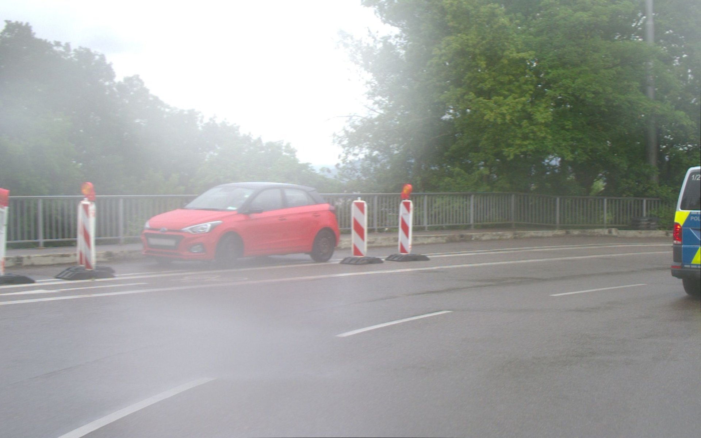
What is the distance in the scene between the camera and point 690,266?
55.7ft

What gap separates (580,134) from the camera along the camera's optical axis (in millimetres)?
34830

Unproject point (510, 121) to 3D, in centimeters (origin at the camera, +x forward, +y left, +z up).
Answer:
(3368, -438, 249)

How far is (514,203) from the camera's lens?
1409 inches

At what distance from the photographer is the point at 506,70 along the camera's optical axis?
116 feet

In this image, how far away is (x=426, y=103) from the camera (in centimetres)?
4021

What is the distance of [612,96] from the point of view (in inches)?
1361

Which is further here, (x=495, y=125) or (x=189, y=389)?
(x=495, y=125)

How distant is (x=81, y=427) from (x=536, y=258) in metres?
18.6

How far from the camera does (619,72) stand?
34.6m

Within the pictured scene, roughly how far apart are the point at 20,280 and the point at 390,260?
8016mm

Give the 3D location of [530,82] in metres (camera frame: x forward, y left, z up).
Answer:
(40.14, -5.85, 4.20)

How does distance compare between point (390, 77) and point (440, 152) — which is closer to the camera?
point (440, 152)

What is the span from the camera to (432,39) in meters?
39.4

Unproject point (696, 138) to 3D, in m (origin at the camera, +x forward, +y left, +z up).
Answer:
(38.78, -10.79, 2.35)

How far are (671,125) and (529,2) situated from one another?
228 inches

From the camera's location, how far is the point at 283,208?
76.0 ft

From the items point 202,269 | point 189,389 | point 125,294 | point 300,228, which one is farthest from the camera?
point 300,228

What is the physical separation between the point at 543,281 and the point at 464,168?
19.8 metres

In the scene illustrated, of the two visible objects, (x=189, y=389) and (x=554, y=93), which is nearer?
(x=189, y=389)

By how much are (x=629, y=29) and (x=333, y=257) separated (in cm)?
2170

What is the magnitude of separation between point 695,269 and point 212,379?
9.24 m

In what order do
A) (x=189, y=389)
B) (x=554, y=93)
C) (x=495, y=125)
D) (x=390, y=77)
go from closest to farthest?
(x=189, y=389), (x=495, y=125), (x=554, y=93), (x=390, y=77)
